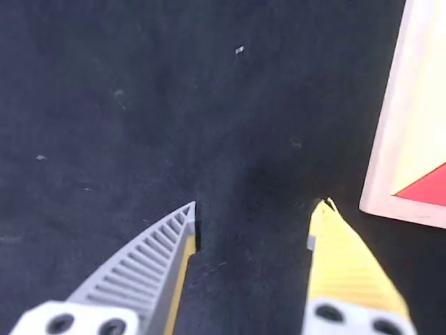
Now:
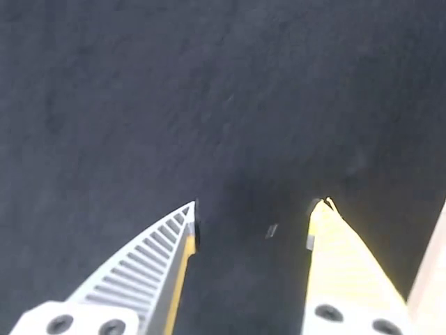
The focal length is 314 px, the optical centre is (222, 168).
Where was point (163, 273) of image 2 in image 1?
on the gripper
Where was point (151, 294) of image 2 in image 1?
on the gripper
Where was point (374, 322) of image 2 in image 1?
on the gripper
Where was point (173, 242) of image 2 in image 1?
on the gripper
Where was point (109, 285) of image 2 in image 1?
on the gripper
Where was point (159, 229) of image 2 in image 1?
on the gripper
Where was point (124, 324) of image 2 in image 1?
on the gripper
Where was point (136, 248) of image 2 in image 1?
on the gripper
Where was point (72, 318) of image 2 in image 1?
on the gripper
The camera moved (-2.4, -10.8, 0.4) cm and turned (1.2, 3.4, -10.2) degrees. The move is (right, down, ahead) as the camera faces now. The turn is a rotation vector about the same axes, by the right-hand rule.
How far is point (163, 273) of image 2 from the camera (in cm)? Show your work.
In image 1: it moves with the camera, so can't triangulate
Depth ≈ 9.1 cm
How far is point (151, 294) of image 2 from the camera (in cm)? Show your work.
In image 1: it moves with the camera, so can't triangulate
Depth ≈ 8.4 cm
